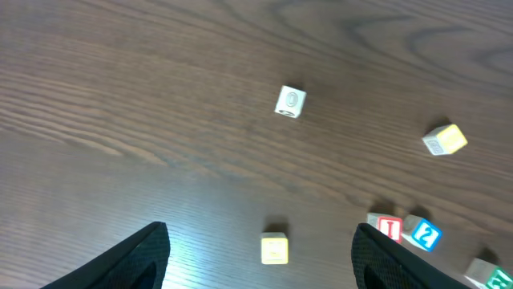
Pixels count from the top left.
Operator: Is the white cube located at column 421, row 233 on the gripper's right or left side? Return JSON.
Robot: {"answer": "right"}
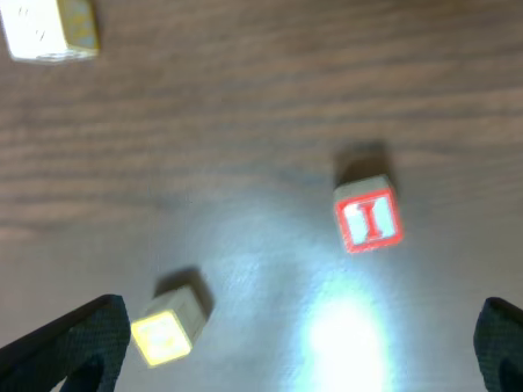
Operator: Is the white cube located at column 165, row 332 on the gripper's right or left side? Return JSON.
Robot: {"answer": "left"}
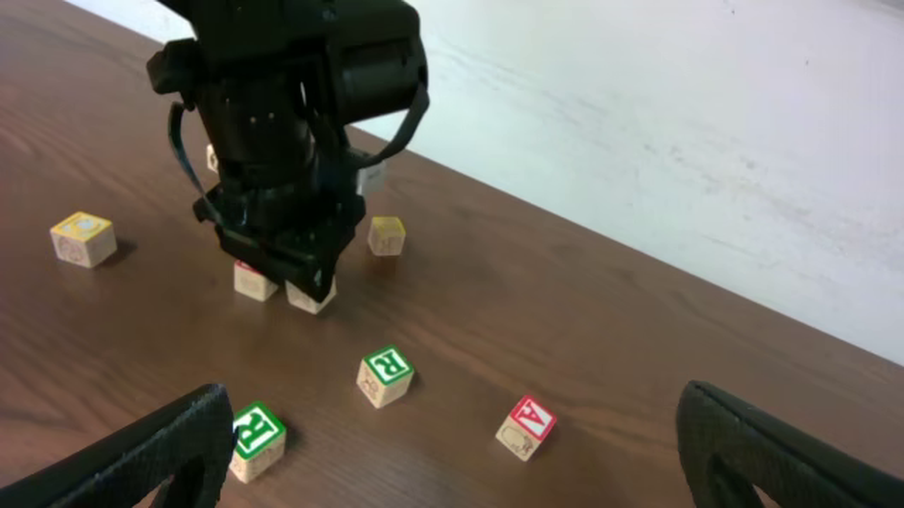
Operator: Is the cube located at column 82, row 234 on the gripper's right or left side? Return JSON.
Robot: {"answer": "left"}
